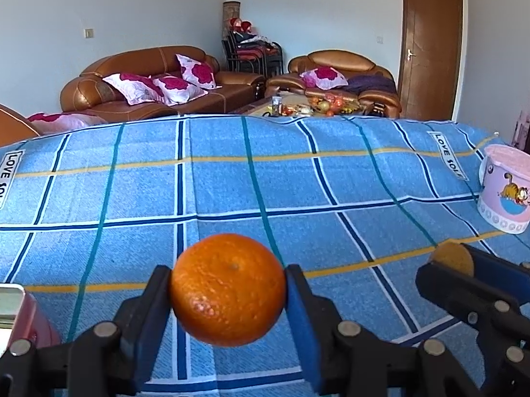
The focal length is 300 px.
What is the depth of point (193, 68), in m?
2.836
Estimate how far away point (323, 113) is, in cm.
177.1
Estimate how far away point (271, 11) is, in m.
3.614
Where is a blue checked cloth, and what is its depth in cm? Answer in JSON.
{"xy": [355, 201], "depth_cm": 29.3}
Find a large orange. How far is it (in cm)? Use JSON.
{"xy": [228, 286], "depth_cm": 9.9}
